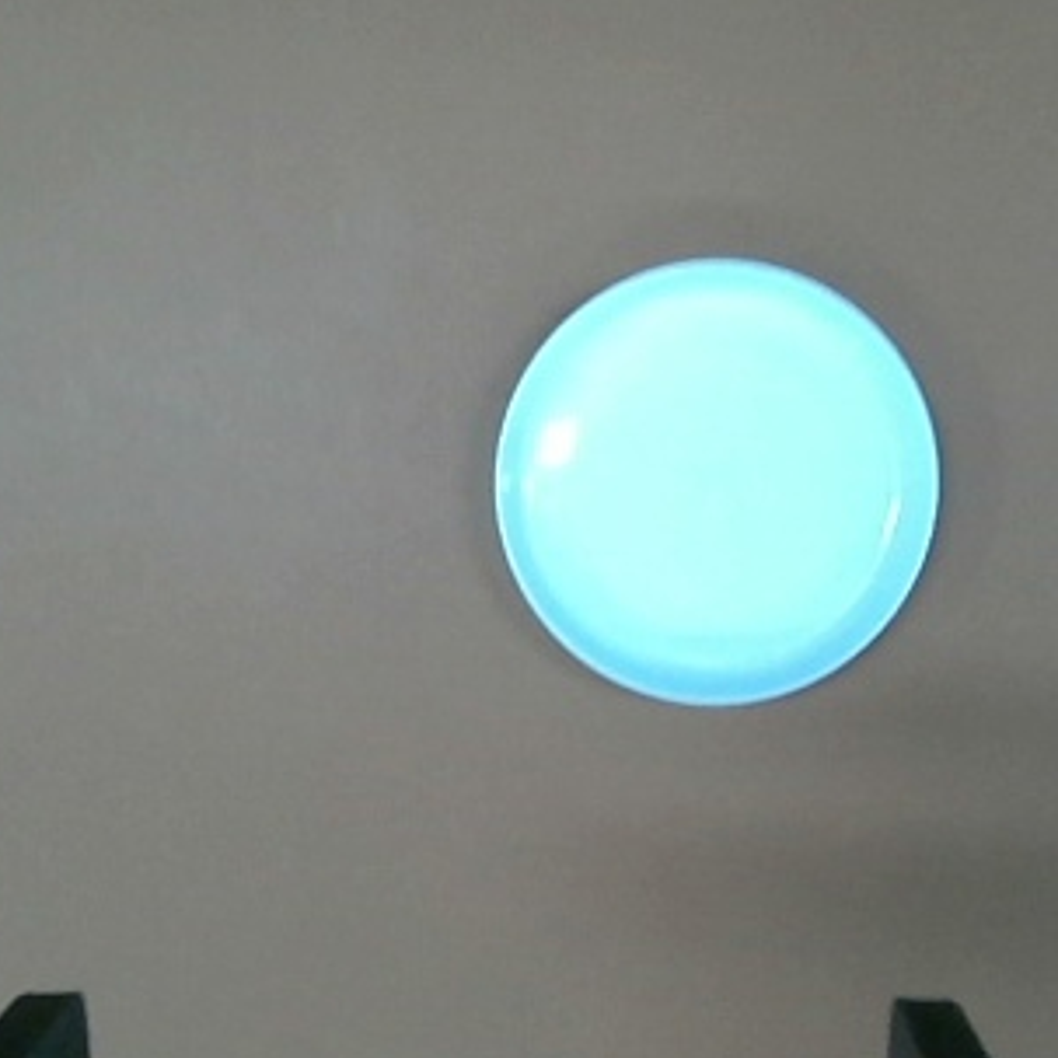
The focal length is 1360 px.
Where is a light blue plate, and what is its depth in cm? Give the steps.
Location: (721, 469)
Opposite edges: (717, 260), (717, 703)
Size in the image = 703 - 260 = 443 px
True size: about 18.7 cm
Depth = focal length * true size / size in the image = 1360 * 18.7 / 443 = 57.4 cm
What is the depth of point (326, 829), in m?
0.596
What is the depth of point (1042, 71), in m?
0.577
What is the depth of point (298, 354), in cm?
59.2
